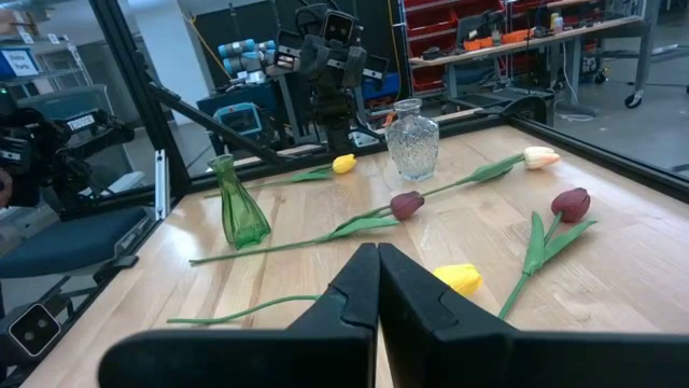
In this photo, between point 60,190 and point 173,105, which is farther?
point 60,190

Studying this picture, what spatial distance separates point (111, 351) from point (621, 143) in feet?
10.720

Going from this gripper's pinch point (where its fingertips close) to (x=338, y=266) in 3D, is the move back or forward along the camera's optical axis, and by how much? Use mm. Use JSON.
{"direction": "forward", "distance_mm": 302}

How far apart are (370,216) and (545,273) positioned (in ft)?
0.779

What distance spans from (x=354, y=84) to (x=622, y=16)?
3.684m

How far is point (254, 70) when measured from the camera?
8.912 ft

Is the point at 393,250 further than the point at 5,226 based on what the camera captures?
No

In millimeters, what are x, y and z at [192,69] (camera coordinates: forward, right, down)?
(4873, -2168, -1781)

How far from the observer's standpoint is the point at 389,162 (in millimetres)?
698

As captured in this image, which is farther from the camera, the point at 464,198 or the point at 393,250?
the point at 464,198

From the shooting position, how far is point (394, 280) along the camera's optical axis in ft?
0.262

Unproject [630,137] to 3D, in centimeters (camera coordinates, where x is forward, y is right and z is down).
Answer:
(259.8, 215.2, -44.1)

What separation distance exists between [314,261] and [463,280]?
192mm

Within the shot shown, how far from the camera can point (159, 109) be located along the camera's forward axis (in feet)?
2.271

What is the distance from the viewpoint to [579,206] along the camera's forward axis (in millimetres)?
383

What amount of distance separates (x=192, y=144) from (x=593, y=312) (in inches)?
195.75

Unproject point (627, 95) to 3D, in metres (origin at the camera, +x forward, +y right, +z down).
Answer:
(3.473, 2.843, -1.014)

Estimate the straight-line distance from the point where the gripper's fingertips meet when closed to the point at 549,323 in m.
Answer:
0.248

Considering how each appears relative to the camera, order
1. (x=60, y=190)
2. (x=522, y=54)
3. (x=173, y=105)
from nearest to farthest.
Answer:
(x=173, y=105)
(x=60, y=190)
(x=522, y=54)

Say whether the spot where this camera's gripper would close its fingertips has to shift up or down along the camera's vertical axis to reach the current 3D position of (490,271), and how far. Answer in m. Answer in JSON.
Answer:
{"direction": "down", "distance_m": 0.058}

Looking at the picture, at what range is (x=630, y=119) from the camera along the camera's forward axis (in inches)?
114.50

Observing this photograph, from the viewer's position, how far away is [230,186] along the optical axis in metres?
0.481

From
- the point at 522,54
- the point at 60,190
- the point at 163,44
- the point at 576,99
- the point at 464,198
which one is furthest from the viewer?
the point at 163,44

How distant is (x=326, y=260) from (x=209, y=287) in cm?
14.9

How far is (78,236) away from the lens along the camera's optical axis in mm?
1489

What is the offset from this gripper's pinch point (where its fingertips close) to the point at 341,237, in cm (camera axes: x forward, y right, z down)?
(36.2, -1.6, 3.8)

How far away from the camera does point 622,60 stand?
379.0cm
